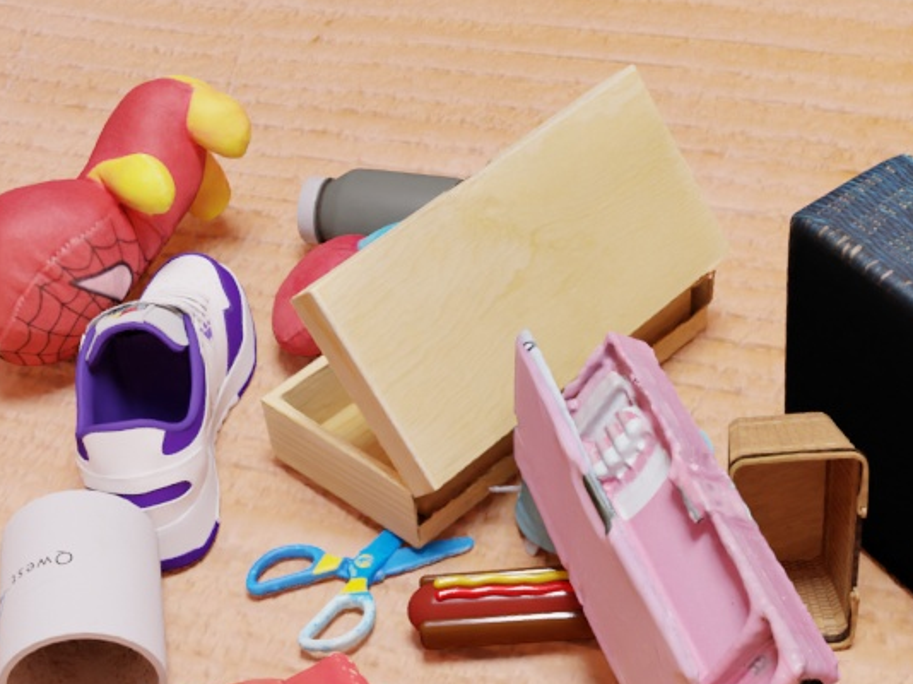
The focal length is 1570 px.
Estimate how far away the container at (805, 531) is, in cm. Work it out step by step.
Opposite edges: (732, 422), (854, 638)
Physical size ≈ 12.1 cm
Size in pixels = sqrt((854 - 732)^2 + (638 - 422)^2) = 248 px
Depth = focal length * physical size / size in pixels = 1570 * 12.1 / 248 = 76.6 cm
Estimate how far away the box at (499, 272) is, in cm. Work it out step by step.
Opposite edges: (277, 461), (691, 172)
Physical size ≈ 28.0 cm
Size in pixels = sqrt((691 - 277)^2 + (461 - 172)^2) = 505 px
Depth = focal length * physical size / size in pixels = 1570 * 28.0 / 505 = 87.0 cm
